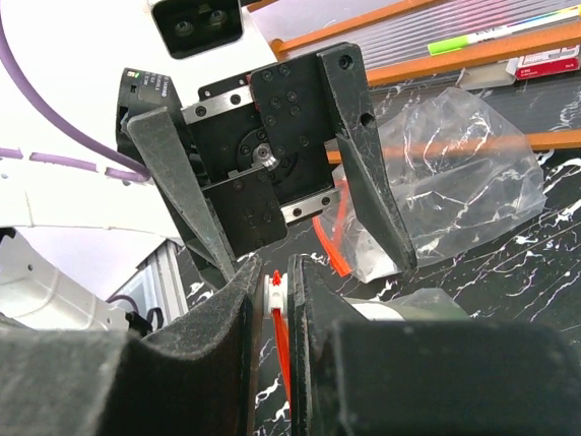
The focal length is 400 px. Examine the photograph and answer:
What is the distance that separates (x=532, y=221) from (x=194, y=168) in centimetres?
37.9

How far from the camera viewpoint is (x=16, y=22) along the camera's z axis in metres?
0.542

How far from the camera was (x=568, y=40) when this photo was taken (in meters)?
0.325

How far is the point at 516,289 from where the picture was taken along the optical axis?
0.395 metres

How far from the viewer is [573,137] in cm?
42.1

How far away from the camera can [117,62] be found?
61.5cm

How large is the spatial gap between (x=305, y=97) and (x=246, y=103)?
0.108 ft

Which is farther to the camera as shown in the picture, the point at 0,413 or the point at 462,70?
the point at 462,70

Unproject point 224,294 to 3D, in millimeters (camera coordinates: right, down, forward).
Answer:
(-17, 19, 102)

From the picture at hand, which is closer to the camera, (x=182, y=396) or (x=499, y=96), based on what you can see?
(x=182, y=396)

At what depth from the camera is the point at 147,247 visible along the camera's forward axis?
83.3cm

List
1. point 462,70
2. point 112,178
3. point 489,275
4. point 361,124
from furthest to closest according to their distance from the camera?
point 462,70 → point 489,275 → point 112,178 → point 361,124

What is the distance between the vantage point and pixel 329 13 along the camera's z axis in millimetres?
681

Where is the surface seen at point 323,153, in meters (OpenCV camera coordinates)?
(0.021, -0.040, 0.248)

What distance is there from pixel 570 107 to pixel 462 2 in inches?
7.07

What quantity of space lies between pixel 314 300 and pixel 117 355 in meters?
0.067

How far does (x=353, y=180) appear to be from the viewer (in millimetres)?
221

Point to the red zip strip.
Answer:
(282, 351)
